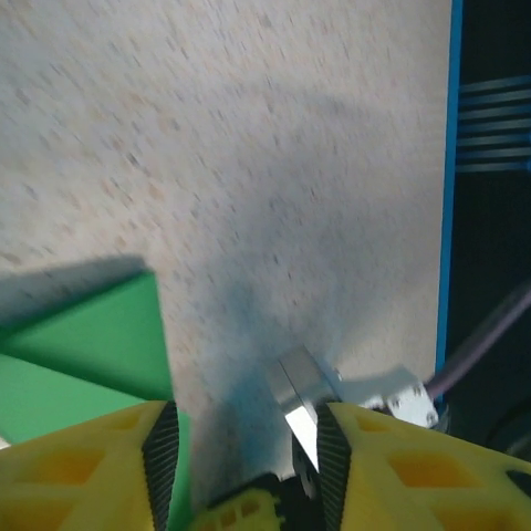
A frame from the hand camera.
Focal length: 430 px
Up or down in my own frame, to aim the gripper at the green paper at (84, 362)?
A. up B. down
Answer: B
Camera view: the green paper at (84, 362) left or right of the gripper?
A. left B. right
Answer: A
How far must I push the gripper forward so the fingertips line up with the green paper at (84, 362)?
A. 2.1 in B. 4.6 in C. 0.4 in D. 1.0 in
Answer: A
